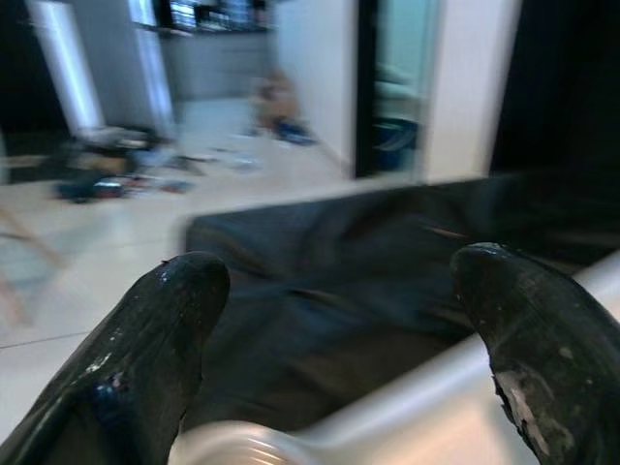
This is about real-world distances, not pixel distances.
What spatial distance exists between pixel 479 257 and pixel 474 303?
0.036 ft

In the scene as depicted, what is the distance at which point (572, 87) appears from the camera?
88.3 cm

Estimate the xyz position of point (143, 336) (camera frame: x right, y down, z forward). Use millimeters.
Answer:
(-27, 18, 64)

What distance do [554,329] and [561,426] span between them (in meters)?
0.016

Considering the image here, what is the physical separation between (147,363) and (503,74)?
1.089 metres

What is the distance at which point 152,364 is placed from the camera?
64 mm

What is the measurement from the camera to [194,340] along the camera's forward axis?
0.078 metres

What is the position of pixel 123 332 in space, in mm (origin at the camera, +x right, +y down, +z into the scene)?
(-31, 17, 64)

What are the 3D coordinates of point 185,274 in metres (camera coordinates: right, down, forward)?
(-0.026, 0.010, 0.082)

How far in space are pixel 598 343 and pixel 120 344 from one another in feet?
0.248

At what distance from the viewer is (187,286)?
0.079 metres

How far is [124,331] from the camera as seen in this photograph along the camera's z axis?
0.064 metres

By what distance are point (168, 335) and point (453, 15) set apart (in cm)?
125.4

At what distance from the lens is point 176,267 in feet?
0.280

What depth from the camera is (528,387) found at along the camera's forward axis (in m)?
0.073

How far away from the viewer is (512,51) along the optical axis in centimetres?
91.7

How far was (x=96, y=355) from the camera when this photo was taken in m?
0.060
